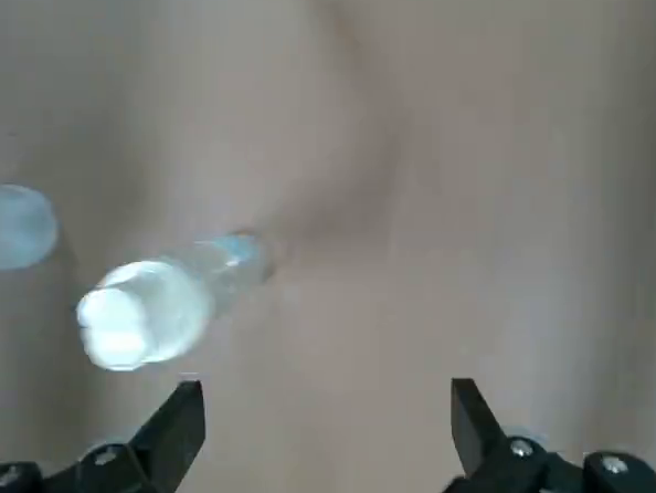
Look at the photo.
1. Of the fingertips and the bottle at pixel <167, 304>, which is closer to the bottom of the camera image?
the fingertips
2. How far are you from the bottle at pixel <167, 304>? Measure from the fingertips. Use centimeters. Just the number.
14.9
